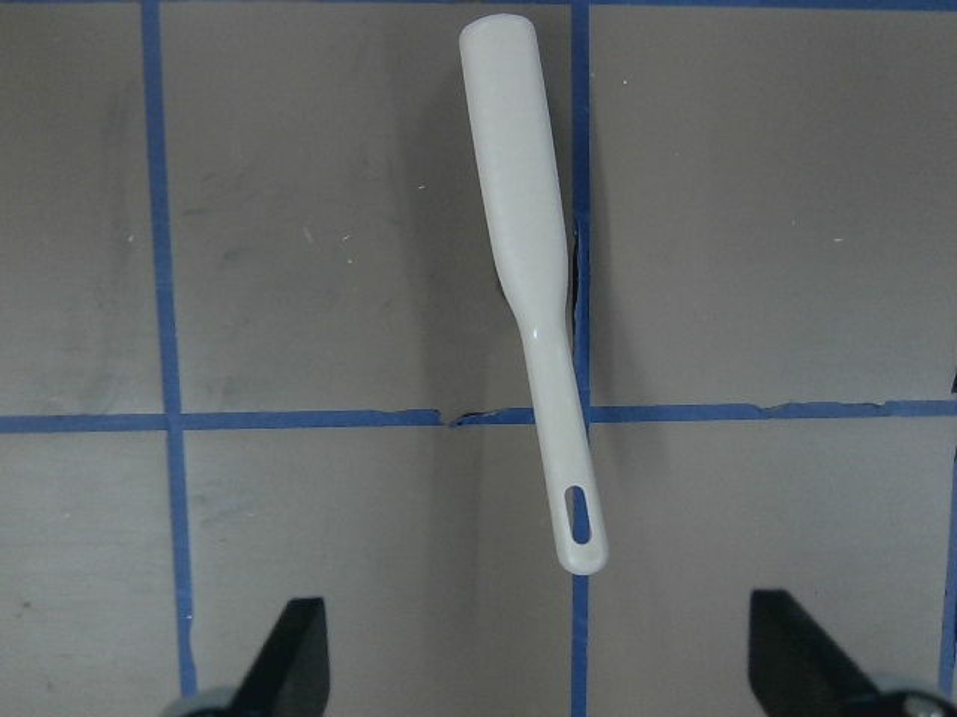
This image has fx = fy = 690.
For the tool tip to get to the brush handle at (500, 48), move it 5 mm left, 190 mm up and 197 mm forward.
